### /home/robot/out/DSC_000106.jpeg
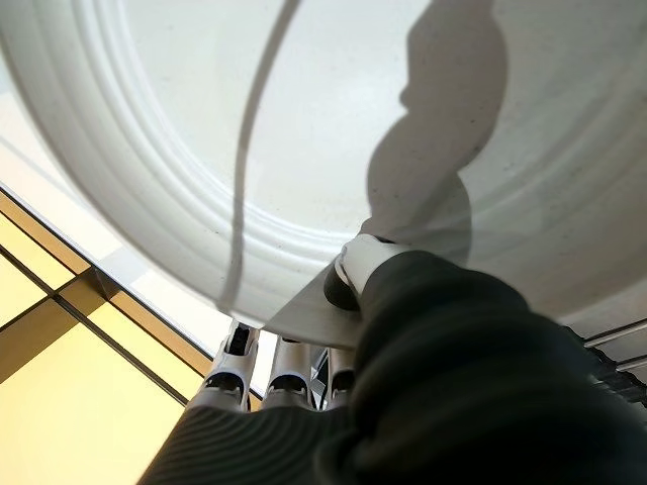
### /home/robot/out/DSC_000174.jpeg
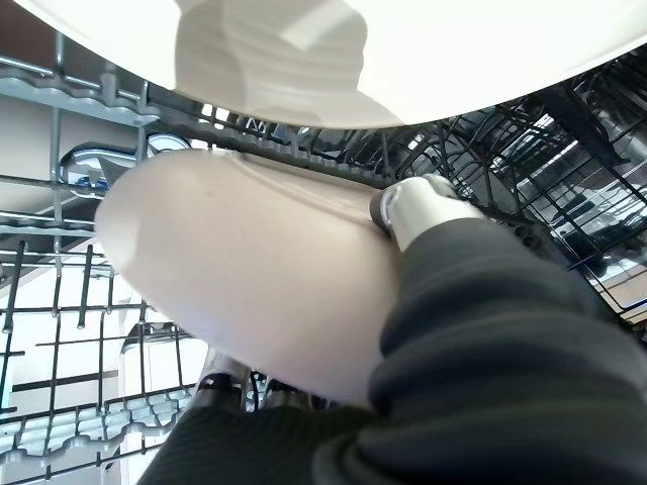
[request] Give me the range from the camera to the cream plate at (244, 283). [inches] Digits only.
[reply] 3.4
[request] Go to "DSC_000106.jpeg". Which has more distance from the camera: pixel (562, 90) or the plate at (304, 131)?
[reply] plate at (304, 131)
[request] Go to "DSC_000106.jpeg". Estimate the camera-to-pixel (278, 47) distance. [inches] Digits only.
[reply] 4.3
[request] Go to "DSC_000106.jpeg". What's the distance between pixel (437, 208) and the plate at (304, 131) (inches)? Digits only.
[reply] 2.3
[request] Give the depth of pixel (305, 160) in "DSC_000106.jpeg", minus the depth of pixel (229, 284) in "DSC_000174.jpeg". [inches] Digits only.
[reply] 1.4
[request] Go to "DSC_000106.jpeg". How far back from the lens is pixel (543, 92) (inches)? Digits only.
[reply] 3.7
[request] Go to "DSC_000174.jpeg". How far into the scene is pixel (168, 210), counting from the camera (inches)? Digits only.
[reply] 3.8
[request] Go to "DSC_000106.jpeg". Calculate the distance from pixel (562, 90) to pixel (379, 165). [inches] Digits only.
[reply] 2.3
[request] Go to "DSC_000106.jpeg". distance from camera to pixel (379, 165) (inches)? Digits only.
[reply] 4.7
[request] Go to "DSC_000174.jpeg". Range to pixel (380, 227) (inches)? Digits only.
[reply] 3.8
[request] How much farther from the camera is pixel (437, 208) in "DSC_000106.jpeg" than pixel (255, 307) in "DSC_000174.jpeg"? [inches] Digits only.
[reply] 1.3
